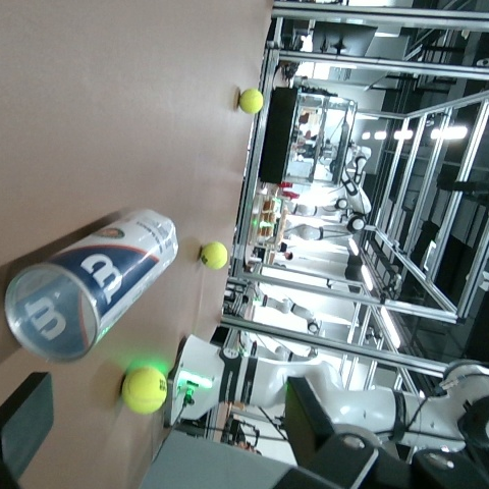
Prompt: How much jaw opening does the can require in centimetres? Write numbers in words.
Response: Seven centimetres

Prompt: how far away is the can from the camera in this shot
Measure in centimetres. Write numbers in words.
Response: Twenty-eight centimetres

